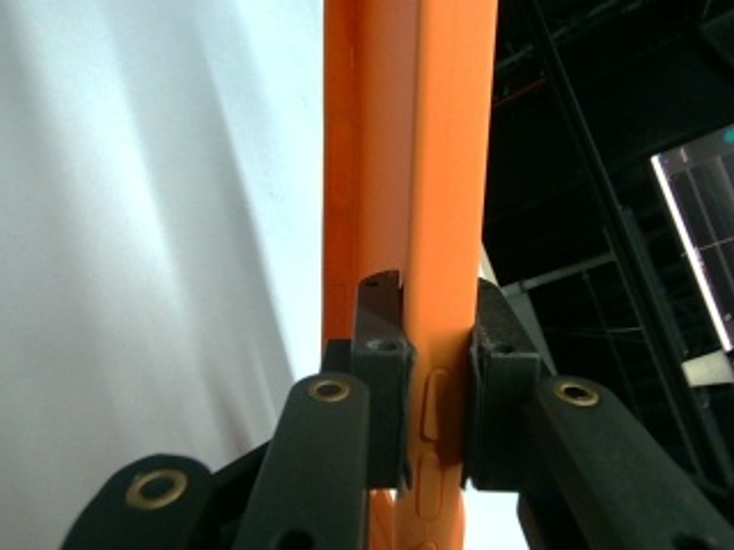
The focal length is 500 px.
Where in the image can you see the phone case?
[409,207]

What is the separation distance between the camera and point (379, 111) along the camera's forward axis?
101 millimetres

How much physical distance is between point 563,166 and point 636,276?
1.995 feet

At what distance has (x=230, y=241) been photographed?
0.623 ft

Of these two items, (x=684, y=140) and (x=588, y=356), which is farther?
(x=588, y=356)

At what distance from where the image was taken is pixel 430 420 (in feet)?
0.256

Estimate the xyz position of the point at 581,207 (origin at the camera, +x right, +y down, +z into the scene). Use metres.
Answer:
(0.662, -0.208, 1.524)

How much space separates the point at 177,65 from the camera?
199 millimetres

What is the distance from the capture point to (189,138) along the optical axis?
19.1 cm

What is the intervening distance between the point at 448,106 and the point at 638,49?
1813mm

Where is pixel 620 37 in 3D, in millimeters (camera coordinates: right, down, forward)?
(812, -760, 1575)

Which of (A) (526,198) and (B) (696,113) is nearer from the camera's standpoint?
(B) (696,113)

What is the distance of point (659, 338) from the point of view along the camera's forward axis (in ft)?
3.363

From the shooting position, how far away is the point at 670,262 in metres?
1.452

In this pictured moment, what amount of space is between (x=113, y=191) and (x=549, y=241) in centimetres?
166.7

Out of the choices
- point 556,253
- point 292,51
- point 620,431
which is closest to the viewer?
point 620,431

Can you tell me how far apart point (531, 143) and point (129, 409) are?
66.96 inches

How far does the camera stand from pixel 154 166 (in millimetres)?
173
